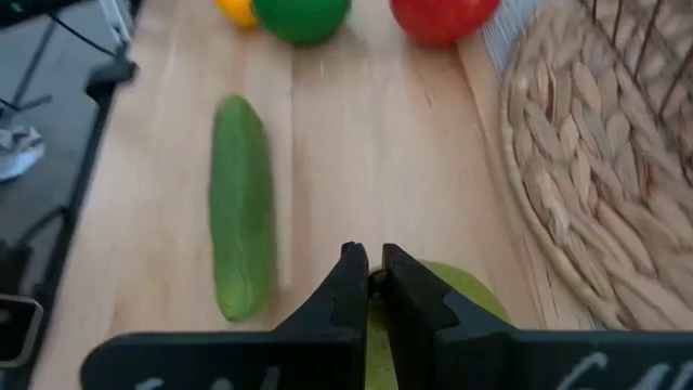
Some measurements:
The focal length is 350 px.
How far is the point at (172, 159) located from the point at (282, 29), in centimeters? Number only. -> 14.5
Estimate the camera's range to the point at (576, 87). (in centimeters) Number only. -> 21.9
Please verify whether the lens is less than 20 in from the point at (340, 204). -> Yes.
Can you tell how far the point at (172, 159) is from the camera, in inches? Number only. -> 11.9
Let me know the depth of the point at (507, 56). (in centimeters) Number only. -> 25.4
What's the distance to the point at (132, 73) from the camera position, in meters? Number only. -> 0.369
